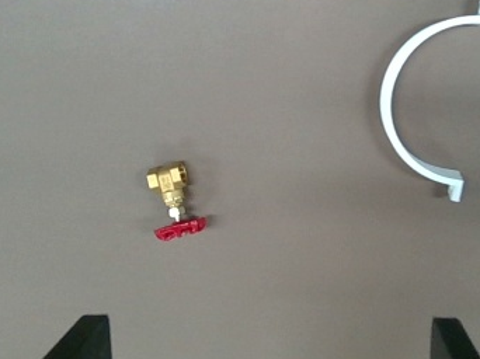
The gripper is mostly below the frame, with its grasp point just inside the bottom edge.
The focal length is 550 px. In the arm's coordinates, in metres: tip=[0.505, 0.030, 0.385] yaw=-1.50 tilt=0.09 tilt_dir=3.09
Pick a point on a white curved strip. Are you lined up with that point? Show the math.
White curved strip: at (448, 177)
Spot straight below the gripper: (299, 134)
Offset right in the picture ~ 0.147 m
Offset up in the picture ~ -0.042 m
Picture right, in the arm's axes = (cos(yaw), sin(yaw)) = (cos(-1.50), sin(-1.50)) = (0.071, -0.997)
Picture up, in the arm's axes = (-sin(yaw), cos(yaw)) = (0.997, 0.071)
Move = offset right * picture right + offset up * picture up = 0.147 * (0.071, -0.997) + (-0.042) * (0.997, 0.071) = (-0.031, -0.150) m
Goal = tip + move = (0.505, 0.030) + (-0.031, -0.150) = (0.474, -0.120) m
Length of the move = sqrt((-0.031)**2 + (-0.150)**2) = 0.153 m
Lined up (within 0.02 m)? 0.153 >= 0.02, so no
